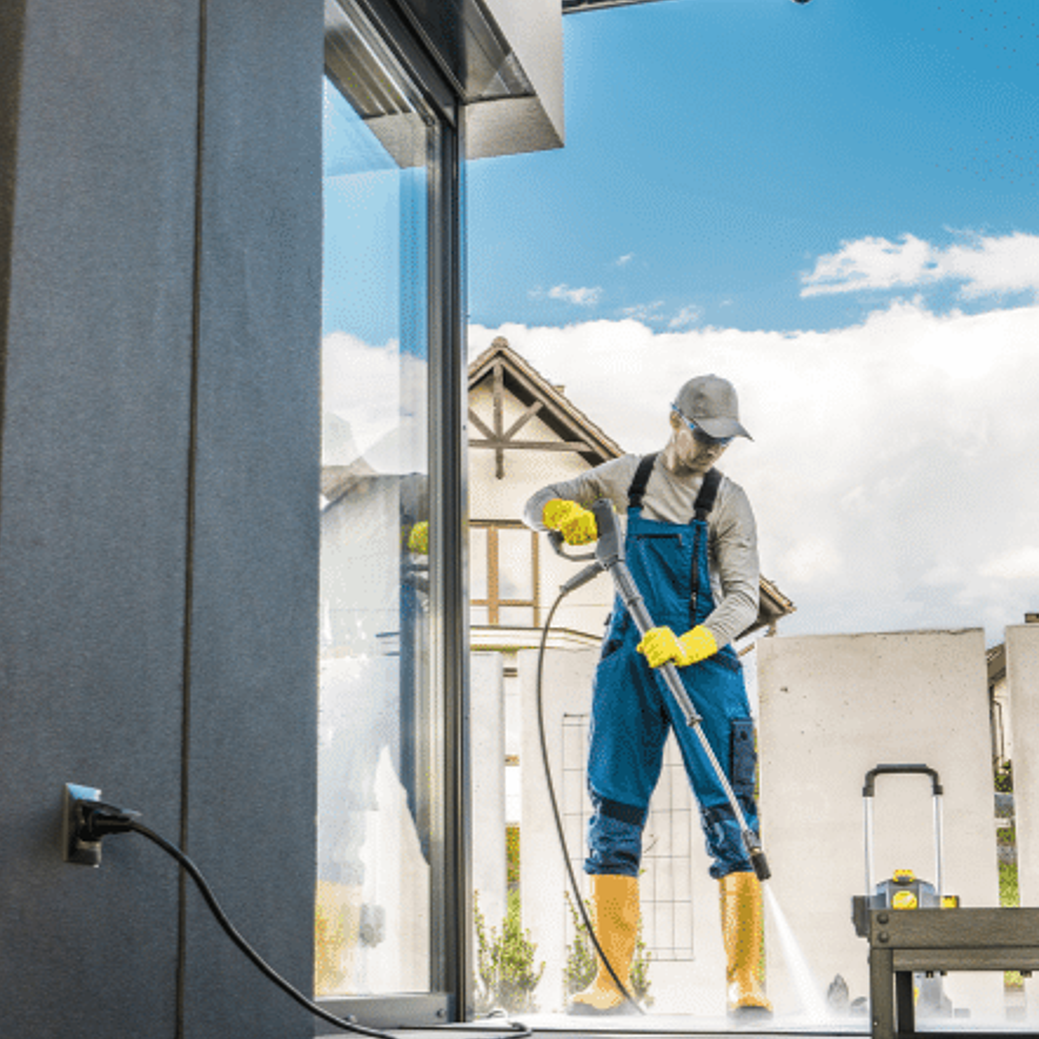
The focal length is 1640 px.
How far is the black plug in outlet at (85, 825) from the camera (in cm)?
192.5
